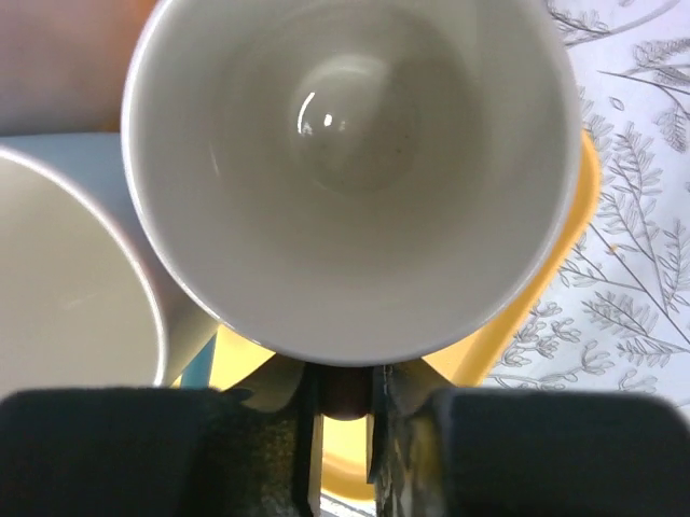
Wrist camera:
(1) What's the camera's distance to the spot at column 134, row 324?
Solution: Roughly 5.8 inches.
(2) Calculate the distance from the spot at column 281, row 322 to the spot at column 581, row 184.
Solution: Approximately 5.3 inches.
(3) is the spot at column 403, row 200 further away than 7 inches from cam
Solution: No.
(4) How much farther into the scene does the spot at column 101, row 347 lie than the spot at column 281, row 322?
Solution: 2.0 inches farther.
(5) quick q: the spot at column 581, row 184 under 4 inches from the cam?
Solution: No.
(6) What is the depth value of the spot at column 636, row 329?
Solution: Maybe 7.3 inches.
